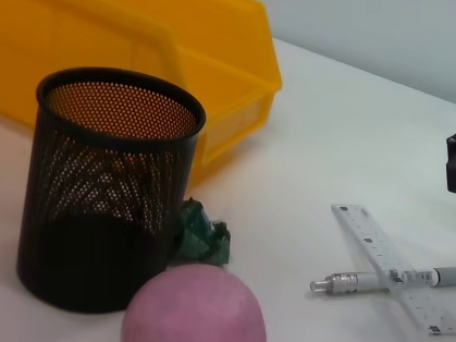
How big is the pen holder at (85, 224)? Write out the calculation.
True size ~ 12.8 cm
Edge pixels: (97, 312), (125, 71)
Size in the image = sqrt((125 - 97)**2 + (312 - 71)**2) = 243 px
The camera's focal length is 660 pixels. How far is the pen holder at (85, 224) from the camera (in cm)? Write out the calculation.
Distance = focal length * true size / size in the image = 660 * 12.8 / 243 = 34.8 cm
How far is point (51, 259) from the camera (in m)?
0.328
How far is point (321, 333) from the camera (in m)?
0.375
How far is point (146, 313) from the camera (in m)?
0.284
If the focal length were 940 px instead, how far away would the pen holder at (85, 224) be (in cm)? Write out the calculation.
Distance = focal length * true size / size in the image = 940 * 12.8 / 243 = 49.5 cm
